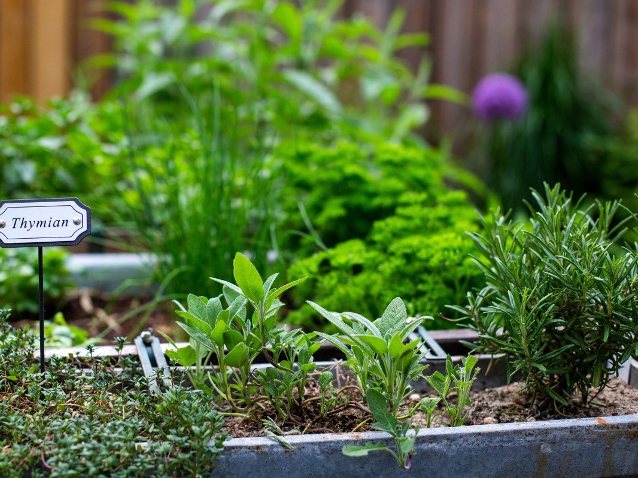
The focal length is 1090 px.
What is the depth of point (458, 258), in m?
1.056
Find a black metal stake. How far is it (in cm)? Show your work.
Pixel: (41, 313)
Endpoints: (40, 247), (42, 374)
Size in the image = sqrt((42 - 40)**2 + (374 - 247)**2) = 127 px
Actual size ~ 10.4 cm
Distance from the camera = focal length * actual size / size in the image = 1090 * 10.4 / 127 = 89.3 cm
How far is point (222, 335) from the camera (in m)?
0.862
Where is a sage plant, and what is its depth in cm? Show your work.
Pixel: (234, 331)
Endpoints: (221, 401), (249, 259)
Size in the image = sqrt((249 - 221)**2 + (401 - 259)**2) = 145 px
Actual size ~ 11.6 cm
Distance from the camera = focal length * actual size / size in the image = 1090 * 11.6 / 145 = 87.2 cm
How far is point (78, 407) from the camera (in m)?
0.860
